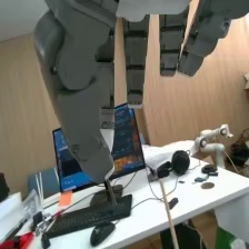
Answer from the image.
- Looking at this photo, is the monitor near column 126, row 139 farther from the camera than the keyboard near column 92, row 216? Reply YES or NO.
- YES.
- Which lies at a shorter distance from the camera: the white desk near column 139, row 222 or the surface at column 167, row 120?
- The white desk near column 139, row 222.
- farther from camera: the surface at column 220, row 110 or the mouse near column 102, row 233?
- The surface at column 220, row 110.
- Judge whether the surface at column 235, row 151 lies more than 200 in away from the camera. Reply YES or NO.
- NO.
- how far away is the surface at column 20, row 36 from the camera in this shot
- 264.5 cm.
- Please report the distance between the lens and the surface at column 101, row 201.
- 88.4 cm.
